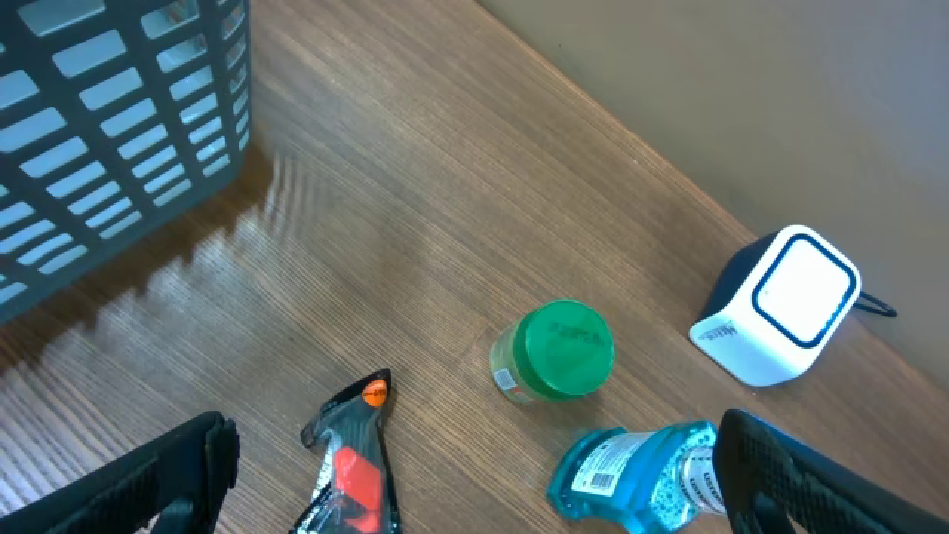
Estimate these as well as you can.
For the TCP to aim directly at the bottle seen at <633, 479>, the required in-plane correction is 9 cm right and 16 cm down.
The fingertips would come level with the bottle seen at <633, 479> after a forward move of 12 cm.
The along-axis distance from the fingertips to the green-lidded jar seen at <552, 350> works out to 19 cm.
